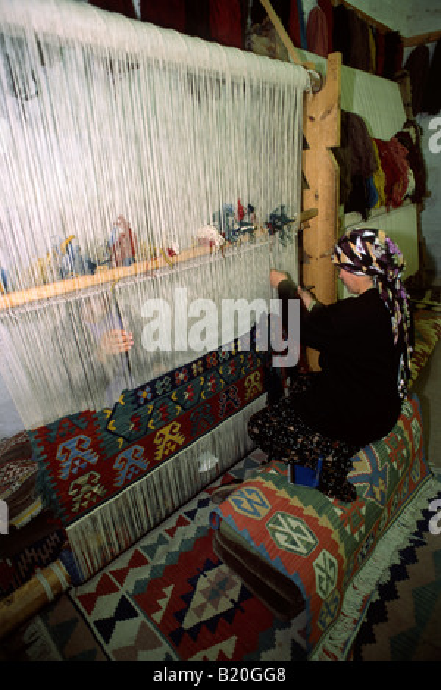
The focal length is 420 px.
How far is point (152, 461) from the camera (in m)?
1.46
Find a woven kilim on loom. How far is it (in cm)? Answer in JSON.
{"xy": [141, 427], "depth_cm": 140.1}
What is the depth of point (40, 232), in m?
0.96
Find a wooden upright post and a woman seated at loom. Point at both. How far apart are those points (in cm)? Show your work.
Wooden upright post: pixel (322, 182), depth ≈ 156.6 cm
Woman seated at loom: pixel (346, 364), depth ≈ 139.2 cm
Difference across the image ≈ 67.2 cm
Depth difference = 156.6 - 139.2 = 17.4 cm
Straight-line distance = √(difference across the image² + depth difference²) = √(67.2² + 17.4²) = 69.4 cm
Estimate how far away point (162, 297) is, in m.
1.21
